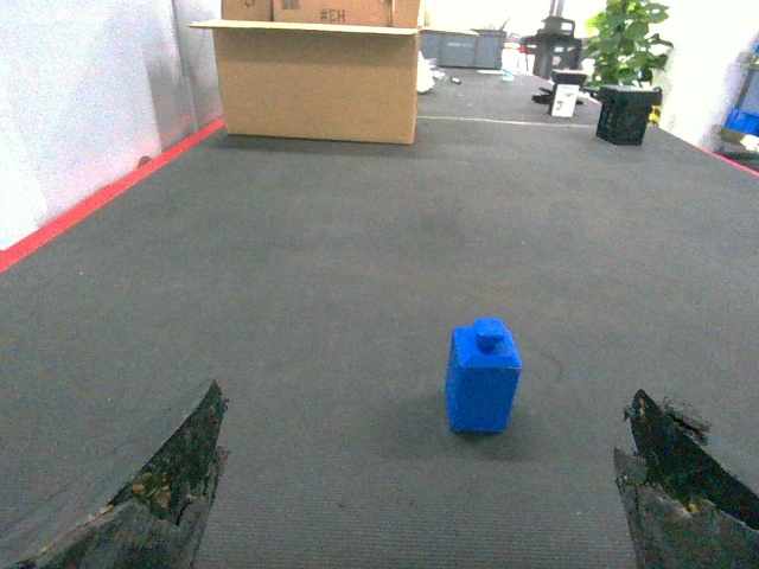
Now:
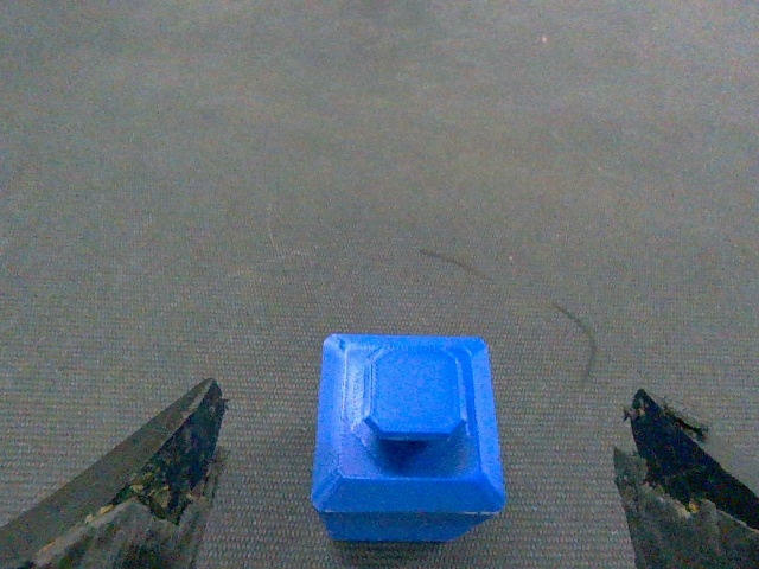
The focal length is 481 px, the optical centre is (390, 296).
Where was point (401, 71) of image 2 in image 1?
[448, 258]
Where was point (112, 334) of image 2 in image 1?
[337, 360]
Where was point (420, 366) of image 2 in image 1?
[492, 323]
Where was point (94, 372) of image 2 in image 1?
[333, 373]
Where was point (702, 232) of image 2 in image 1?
[614, 325]
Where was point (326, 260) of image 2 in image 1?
[429, 334]
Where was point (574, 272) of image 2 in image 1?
[549, 340]
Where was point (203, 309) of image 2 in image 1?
[376, 352]
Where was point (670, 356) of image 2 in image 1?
[599, 371]
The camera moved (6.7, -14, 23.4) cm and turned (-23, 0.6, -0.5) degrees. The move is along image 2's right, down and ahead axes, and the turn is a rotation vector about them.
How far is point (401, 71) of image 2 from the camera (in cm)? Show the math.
In image 1: (448, 258)
Lens distortion: small
Without the rotation = (448, 258) rotated by (23, -0.6, 0.5) degrees = (451, 46)
Parallax in x = 451 - 401 = 50 px
Pixels from centre = 451 - 390 = 61 px
Depth = (focal length * move right - pixels from centre * move ahead) / parallax = (481 * 6.7 - 61 * 23.4) / 50 = (3222.7 - 1427.4) / 50 = 1795.3 / 50 = 35.9 cm
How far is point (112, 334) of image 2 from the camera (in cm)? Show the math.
In image 1: (337, 360)
Lens distortion: small
Without the rotation = (337, 360) rotated by (23, -0.6, 0.5) degrees = (331, 163)
Parallax in x = 331 - 112 = 219 px
Pixels from centre = 331 - 390 = -59 px
Depth = (focal length * move right - pixels from centre * move ahead) / parallax = (481 * 6.7 - (-59) * 23.4) / 219 = (3222.7 - (-1380.6)) / 219 = 4603.3 / 219 = 21.0 cm
